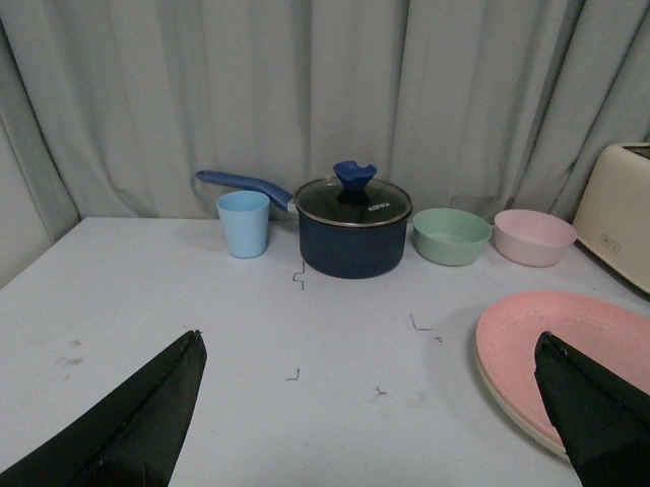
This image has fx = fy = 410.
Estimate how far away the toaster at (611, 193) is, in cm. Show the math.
True span: about 18.4 cm
Opposite edges: (611, 145), (611, 268)
Apparent span = 268 - 145 = 123 px
Distance from the camera = focal length * true span / apparent span = 410 * 18.4 / 123 = 61.3 cm
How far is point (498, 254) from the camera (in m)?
0.644
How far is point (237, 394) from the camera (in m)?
0.401
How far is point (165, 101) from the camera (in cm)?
57.5
